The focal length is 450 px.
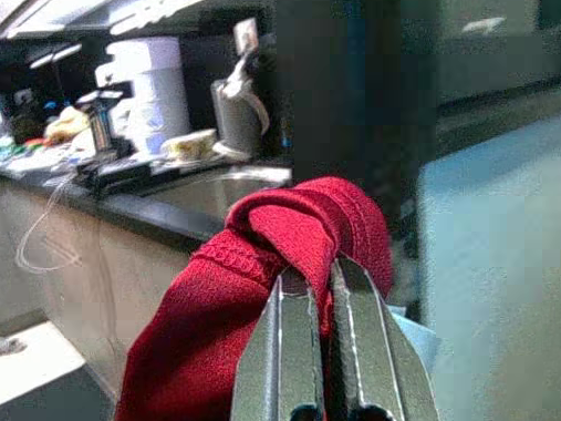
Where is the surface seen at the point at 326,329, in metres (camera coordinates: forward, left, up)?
(0.086, -0.009, -0.023)

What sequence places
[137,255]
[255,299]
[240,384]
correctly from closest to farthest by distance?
1. [240,384]
2. [255,299]
3. [137,255]

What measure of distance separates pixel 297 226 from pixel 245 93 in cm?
88.6

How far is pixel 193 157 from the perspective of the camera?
4.290 ft

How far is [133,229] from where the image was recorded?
0.958 meters

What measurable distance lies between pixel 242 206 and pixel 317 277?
0.035 meters

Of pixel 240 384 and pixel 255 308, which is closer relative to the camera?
pixel 240 384

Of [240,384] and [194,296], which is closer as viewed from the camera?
[240,384]

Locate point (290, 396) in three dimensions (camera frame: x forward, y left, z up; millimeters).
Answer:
(68, -1, -28)

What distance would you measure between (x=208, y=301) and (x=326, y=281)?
0.030 meters

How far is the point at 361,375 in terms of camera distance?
0.235 ft

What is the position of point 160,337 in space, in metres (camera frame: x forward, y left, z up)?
(0.110, 0.029, -0.031)

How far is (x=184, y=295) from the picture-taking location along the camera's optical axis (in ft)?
0.352

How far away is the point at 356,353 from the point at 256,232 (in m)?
0.046

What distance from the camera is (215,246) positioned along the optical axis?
118 millimetres

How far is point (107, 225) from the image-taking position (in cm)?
110.0

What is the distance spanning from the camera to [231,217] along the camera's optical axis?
0.119 metres

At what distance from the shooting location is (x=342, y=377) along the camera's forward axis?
0.074 meters

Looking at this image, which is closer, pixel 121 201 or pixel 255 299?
pixel 255 299

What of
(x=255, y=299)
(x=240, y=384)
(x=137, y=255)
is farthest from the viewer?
(x=137, y=255)

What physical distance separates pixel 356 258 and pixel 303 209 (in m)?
0.026

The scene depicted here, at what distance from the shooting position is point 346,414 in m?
0.070

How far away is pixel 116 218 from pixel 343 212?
0.966 m
